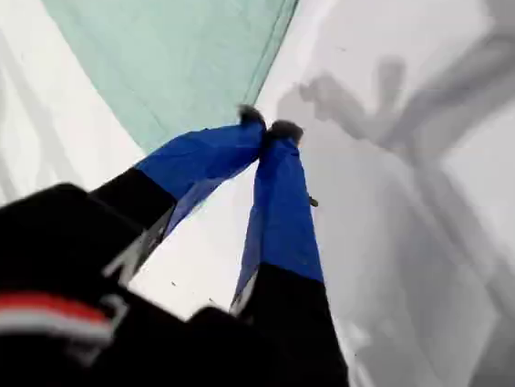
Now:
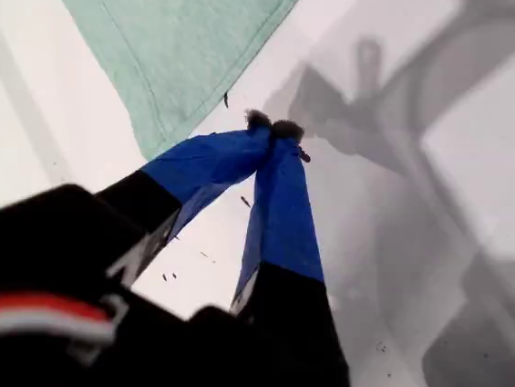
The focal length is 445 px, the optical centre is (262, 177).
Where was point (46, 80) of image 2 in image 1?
[89, 171]
